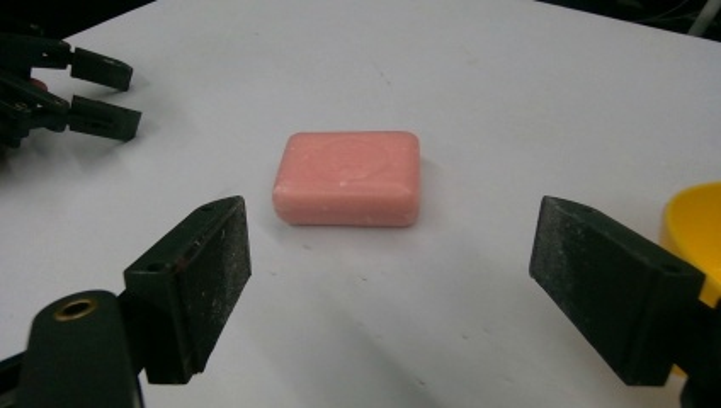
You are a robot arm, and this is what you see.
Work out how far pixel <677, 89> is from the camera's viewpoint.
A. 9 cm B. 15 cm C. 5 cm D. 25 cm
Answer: D
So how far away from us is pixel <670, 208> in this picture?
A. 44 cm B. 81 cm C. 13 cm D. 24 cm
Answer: C
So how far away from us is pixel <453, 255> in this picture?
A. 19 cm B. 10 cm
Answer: A
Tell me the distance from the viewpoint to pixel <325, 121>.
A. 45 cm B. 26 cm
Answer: B
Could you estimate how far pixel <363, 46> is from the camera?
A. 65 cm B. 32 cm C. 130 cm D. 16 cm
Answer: B
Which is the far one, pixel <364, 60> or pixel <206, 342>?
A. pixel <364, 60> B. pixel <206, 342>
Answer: A
